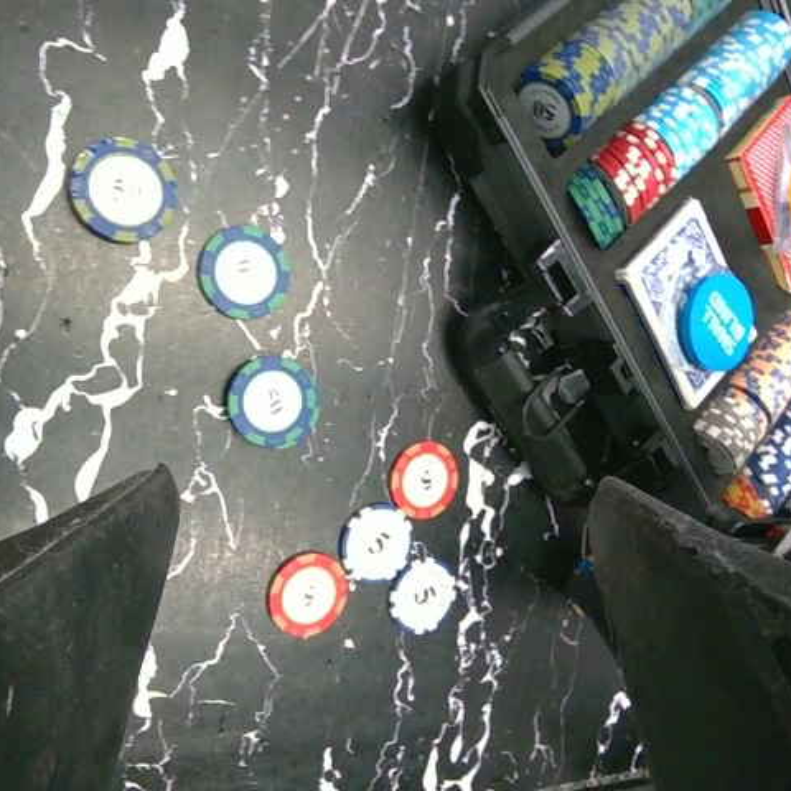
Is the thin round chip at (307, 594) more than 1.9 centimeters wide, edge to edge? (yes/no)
Yes.
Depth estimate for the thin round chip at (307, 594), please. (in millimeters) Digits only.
334
